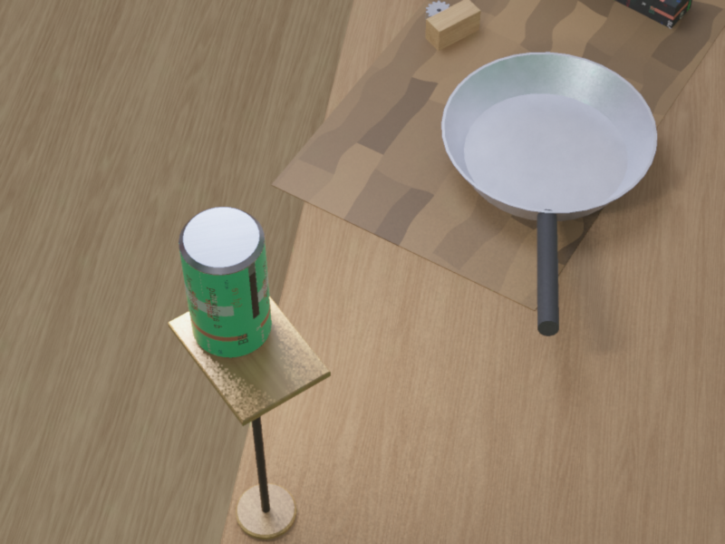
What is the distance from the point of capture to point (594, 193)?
69.02 inches

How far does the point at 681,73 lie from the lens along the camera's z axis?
1.868 meters

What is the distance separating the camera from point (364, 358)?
5.345 ft

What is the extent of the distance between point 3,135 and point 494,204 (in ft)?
5.118

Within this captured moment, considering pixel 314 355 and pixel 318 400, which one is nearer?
pixel 314 355

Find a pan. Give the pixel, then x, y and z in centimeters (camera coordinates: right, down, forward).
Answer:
[548, 146], at (21.3, -14.3, 179.5)

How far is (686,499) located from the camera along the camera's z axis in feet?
5.021

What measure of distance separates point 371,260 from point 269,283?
113.5 cm

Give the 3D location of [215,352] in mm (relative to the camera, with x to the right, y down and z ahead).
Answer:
(-120, 65, 1277)

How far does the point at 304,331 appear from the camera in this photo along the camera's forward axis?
165.0 centimetres

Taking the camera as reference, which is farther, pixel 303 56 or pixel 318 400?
pixel 303 56

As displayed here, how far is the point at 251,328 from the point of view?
4.125ft

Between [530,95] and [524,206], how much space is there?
168mm

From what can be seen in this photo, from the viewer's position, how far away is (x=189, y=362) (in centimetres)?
272.5

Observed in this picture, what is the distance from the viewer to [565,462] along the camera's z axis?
1555 millimetres

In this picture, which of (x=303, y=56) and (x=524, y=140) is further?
(x=303, y=56)

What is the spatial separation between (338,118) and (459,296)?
287 millimetres

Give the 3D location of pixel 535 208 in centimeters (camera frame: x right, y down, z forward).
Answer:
(19.1, -7.1, 174.1)
